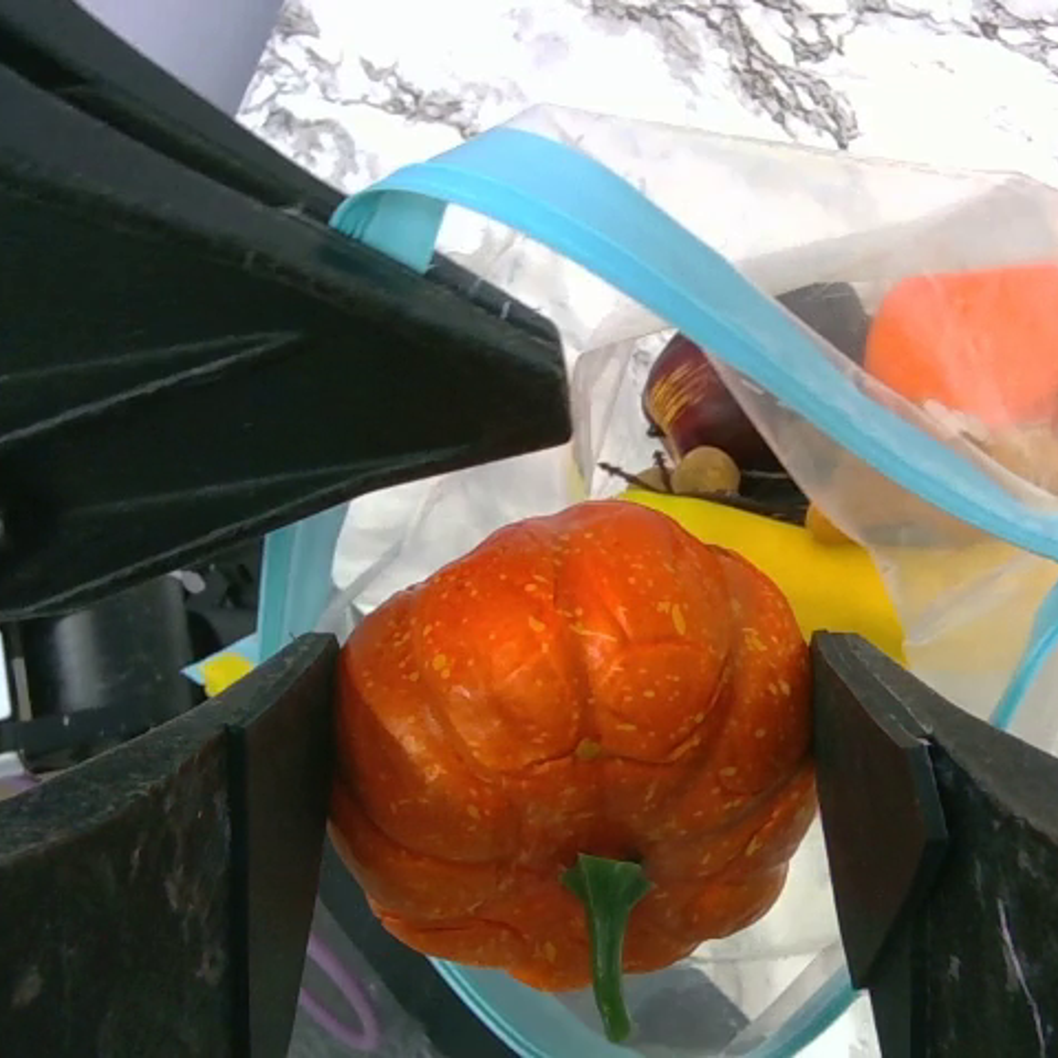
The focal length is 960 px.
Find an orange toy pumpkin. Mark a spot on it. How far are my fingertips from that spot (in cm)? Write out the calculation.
Where the fingertips would meet: pixel (582, 654), depth ≈ 14.9 cm
Orange toy pumpkin: pixel (574, 739), depth ≈ 12.0 cm
Ahead = object depth − fingertip depth = 12.0 − 14.9 = -2.9 cm
Right of the fingertips ≈ 0.0 cm
Down from the fingertips ≈ 0.7 cm
Straight-line distance = √(ahead² + right² + down²) = √((-2.9)² + 0.0² + 0.7²) = 3.0 cm
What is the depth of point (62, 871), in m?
0.070
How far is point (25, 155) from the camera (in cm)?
8.6
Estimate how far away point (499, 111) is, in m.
0.440
